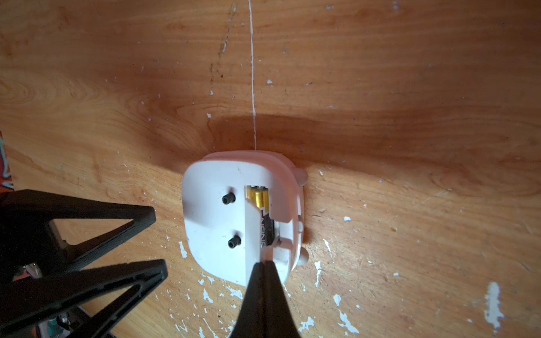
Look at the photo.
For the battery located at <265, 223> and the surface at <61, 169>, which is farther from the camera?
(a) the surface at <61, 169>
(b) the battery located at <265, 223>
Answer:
(a) the surface at <61, 169>
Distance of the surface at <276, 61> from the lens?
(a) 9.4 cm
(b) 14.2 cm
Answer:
(b) 14.2 cm
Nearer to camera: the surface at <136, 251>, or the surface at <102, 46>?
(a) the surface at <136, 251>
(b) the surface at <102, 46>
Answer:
(b) the surface at <102, 46>
